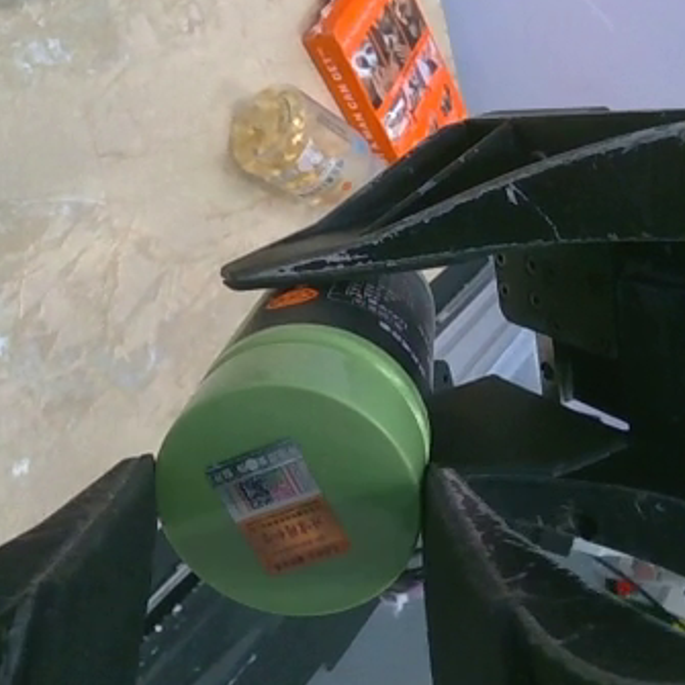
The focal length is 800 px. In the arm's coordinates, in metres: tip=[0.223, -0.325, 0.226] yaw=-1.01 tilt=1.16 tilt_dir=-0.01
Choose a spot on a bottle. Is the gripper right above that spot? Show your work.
Bottle: at (289, 142)
Spot straight below the gripper: (288, 475)
Error right in the picture ~ 0.197 m
Error up in the picture ~ 0.139 m
Picture right, in the arm's axes = (cos(yaw), sin(yaw)) = (cos(-1.01), sin(-1.01)) = (0.532, -0.847)
Picture up, in the arm's axes = (-sin(yaw), cos(yaw)) = (0.847, 0.532)
Move = error right * picture right + error up * picture up = 0.197 * (0.532, -0.847) + 0.139 * (0.847, 0.532) = (0.223, -0.093) m
Target = tip + move = (0.223, -0.325) + (0.223, -0.093) = (0.446, -0.418) m
Length of the move = sqrt(0.223**2 + (-0.093)**2) = 0.242 m
Lined up (within 0.02 m)? 0.242 >= 0.02, so no
